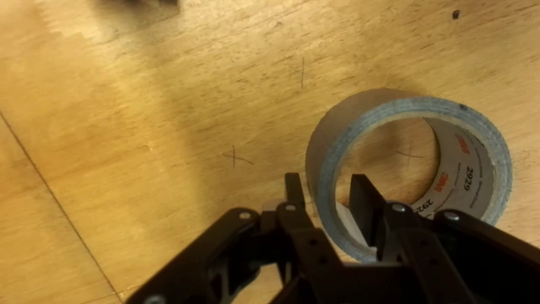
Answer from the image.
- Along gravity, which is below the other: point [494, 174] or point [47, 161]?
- Point [47, 161].
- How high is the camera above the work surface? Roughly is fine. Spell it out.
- Nineteen centimetres.
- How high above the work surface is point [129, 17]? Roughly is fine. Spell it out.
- Zero centimetres.
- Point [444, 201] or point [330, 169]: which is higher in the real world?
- Point [330, 169].
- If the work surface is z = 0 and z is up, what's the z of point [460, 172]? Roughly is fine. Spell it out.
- Two centimetres.
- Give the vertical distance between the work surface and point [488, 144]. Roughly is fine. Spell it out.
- Five centimetres.
